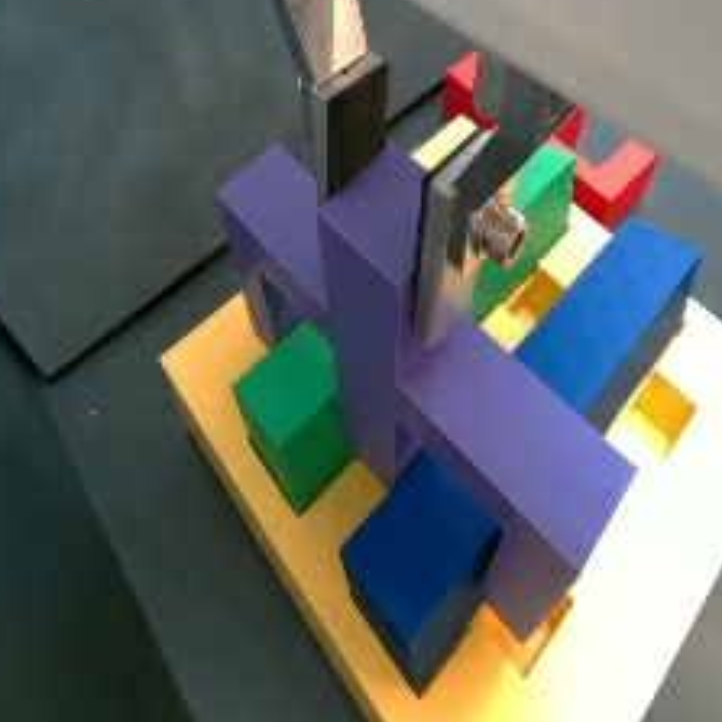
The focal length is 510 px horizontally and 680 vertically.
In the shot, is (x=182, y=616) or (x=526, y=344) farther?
(x=182, y=616)

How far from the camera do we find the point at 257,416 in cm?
18.9

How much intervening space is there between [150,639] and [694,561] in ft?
0.807

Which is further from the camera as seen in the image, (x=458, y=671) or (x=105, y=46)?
(x=105, y=46)

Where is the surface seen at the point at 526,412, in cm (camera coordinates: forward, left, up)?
(14.9, -4.8, -1.1)

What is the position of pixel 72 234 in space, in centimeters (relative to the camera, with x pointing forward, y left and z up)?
(30.9, 17.7, 5.8)

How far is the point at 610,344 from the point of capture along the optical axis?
212 millimetres

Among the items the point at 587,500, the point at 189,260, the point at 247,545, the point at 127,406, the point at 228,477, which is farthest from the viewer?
the point at 189,260

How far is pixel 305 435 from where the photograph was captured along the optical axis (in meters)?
0.191

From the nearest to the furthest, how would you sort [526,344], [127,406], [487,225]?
[487,225] → [526,344] → [127,406]

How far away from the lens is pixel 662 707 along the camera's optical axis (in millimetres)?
231

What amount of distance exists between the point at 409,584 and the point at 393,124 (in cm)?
33.7

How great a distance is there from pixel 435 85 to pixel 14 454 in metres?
0.381

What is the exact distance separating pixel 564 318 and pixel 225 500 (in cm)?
18.8

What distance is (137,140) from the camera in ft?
1.060

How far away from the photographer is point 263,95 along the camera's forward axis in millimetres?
362

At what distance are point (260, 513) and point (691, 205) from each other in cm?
36.1

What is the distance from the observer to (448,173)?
113 millimetres

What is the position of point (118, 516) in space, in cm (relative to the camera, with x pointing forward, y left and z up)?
(27.5, 13.3, -6.4)

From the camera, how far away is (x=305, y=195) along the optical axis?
0.191 m

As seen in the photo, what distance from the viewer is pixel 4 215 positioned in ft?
0.954

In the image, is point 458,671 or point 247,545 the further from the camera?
point 247,545

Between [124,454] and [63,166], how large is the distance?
0.136 meters
